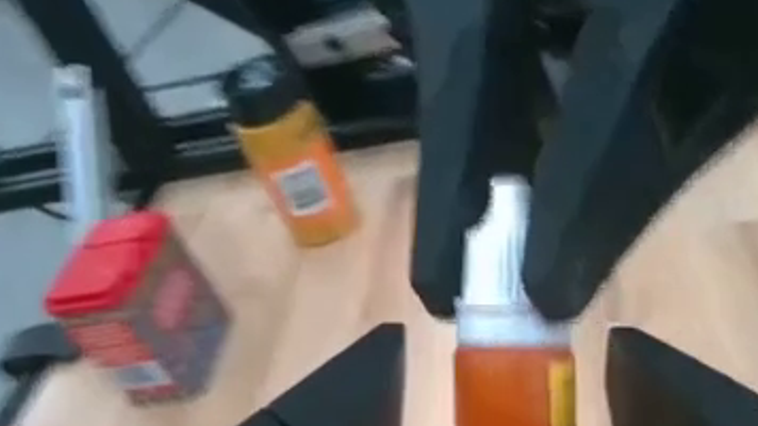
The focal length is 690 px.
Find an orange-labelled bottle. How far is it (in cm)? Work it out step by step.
Location: (514, 356)
Opposite edges: (458, 346), (569, 346)
Size in pixels = 569 - 458 = 111 px
Physical size: about 1.6 cm
Depth = focal length * physical size / size in pixels = 690 * 1.6 / 111 = 9.9 cm
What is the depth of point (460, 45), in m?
0.126
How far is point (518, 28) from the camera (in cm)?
14.0
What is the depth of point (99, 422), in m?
0.366
